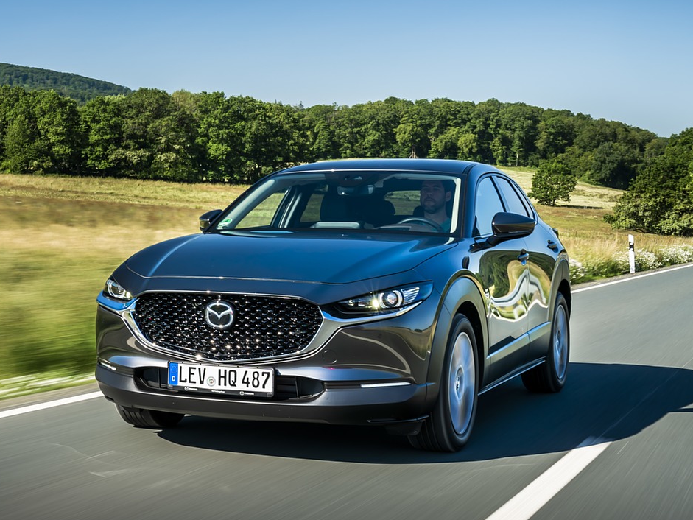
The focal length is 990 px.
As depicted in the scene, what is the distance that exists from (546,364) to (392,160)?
1949mm

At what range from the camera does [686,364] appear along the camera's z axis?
29.6 ft

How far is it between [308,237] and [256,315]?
0.99 metres

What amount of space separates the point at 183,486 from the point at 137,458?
2.09 ft

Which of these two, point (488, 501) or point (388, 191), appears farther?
point (388, 191)

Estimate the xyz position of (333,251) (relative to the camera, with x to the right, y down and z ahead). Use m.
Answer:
(-0.07, -0.04, 5.22)

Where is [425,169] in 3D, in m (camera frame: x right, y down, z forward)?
(0.51, -0.59, 6.48)

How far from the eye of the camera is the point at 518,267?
662 centimetres

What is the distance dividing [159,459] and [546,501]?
78.7 inches

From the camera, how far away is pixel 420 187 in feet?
20.5

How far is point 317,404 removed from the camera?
15.6 feet

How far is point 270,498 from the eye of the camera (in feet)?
14.6

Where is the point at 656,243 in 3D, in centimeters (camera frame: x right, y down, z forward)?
(1231, -66, 3945)

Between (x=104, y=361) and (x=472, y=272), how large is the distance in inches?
81.6

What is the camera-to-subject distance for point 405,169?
6.52 meters

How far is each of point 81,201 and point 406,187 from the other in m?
34.0

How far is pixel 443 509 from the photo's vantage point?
14.2 ft

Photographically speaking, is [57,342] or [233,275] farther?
[57,342]

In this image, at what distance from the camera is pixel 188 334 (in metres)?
4.89

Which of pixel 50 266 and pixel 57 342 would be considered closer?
pixel 57 342

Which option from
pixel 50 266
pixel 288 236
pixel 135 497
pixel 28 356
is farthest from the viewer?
pixel 50 266

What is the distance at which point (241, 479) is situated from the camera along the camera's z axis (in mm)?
4776

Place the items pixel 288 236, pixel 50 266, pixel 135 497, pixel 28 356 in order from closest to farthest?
pixel 135 497 → pixel 288 236 → pixel 28 356 → pixel 50 266
